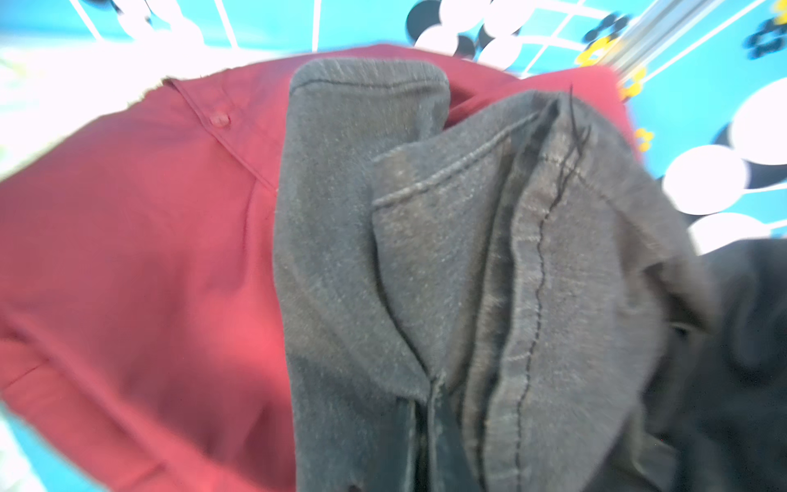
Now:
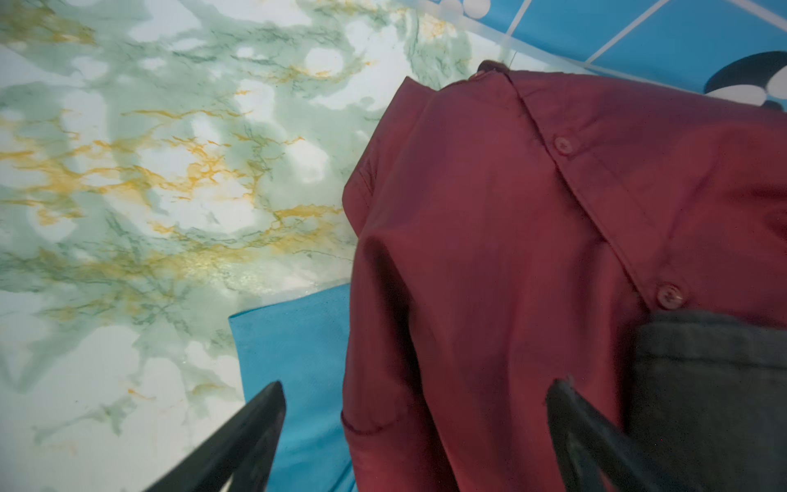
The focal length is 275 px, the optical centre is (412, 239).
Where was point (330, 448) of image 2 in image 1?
hidden
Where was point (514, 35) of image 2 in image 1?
[240, 45]
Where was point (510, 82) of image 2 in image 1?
[175, 89]
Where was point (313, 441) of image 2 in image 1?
hidden
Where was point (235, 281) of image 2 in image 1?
out of view
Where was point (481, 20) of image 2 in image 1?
[203, 42]
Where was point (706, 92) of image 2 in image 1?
[414, 40]
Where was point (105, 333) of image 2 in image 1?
out of view
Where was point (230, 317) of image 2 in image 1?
out of view
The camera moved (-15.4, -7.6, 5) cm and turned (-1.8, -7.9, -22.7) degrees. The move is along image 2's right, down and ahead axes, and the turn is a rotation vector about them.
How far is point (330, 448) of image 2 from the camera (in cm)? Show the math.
In image 1: hidden, so can't triangulate
Depth ≈ 17.7 cm
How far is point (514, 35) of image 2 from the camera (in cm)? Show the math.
In image 1: (240, 45)
Lens distortion: small, but non-square pixels can throw off triangulation
Depth ≈ 26.7 cm
